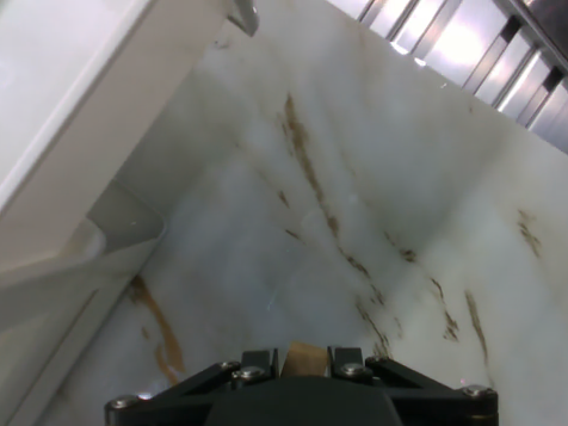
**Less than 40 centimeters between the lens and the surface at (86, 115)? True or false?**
True.

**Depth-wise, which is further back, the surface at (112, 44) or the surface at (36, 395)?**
surface at (36, 395)

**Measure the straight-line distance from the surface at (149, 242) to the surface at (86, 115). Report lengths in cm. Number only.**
17.0

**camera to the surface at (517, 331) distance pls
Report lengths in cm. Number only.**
34.2

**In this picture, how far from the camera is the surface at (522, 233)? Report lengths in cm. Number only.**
33.9

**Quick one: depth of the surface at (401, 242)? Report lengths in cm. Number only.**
34.7

